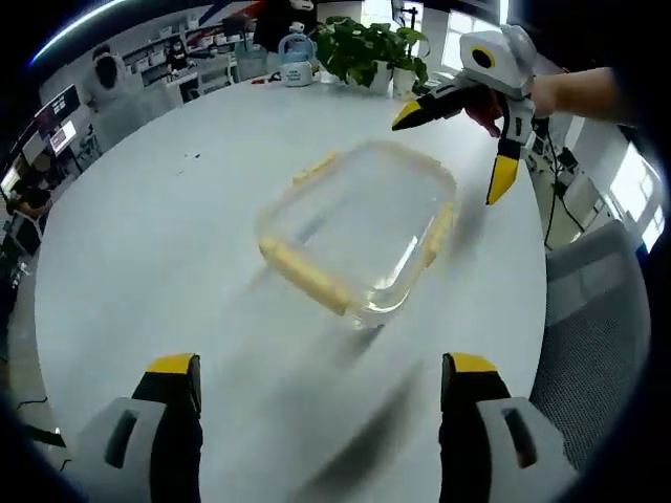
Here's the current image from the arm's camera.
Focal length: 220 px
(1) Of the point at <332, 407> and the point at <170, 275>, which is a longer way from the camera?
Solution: The farther one is the point at <170, 275>.
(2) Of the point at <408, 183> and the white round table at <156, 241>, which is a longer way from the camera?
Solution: The farther one is the point at <408, 183>.
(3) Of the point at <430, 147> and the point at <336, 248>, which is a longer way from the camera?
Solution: The farther one is the point at <430, 147>.
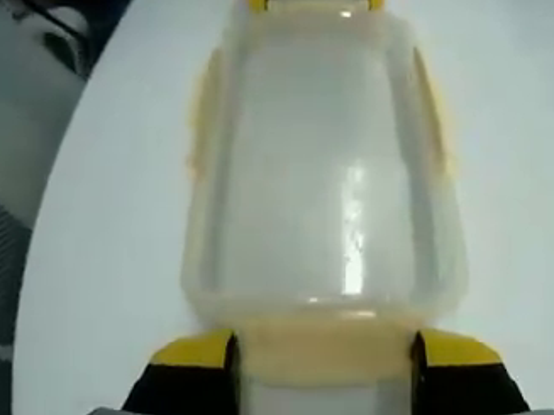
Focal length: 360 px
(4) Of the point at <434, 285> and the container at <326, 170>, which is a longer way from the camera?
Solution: The farther one is the container at <326, 170>.
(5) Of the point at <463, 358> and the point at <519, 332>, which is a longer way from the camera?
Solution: The farther one is the point at <519, 332>.
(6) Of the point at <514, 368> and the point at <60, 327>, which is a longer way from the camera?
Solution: The farther one is the point at <60, 327>.
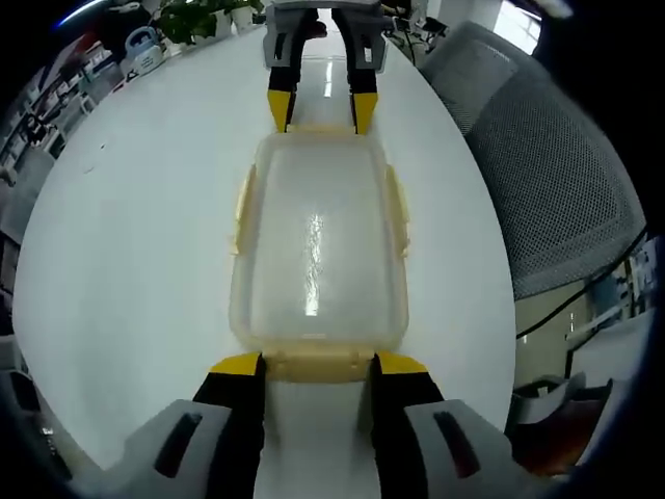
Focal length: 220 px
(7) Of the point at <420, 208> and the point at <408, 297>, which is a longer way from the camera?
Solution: The farther one is the point at <420, 208>.
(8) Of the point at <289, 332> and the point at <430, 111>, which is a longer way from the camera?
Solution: The farther one is the point at <430, 111>.
